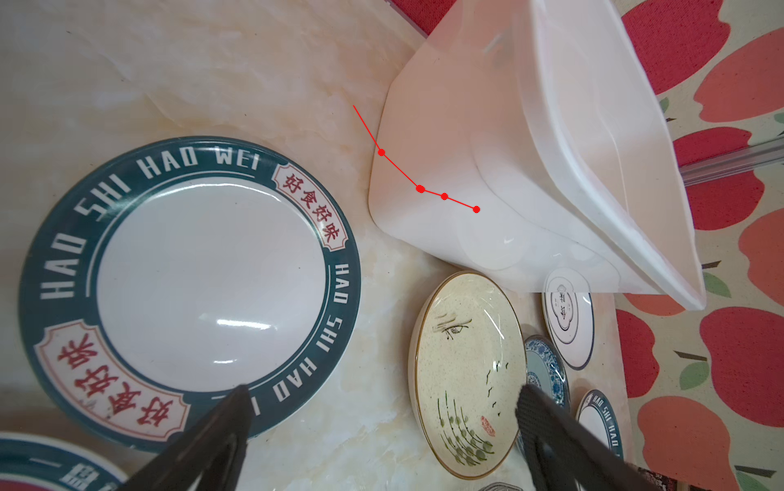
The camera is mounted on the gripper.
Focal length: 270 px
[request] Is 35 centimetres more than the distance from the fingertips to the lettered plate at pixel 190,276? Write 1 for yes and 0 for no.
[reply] 1
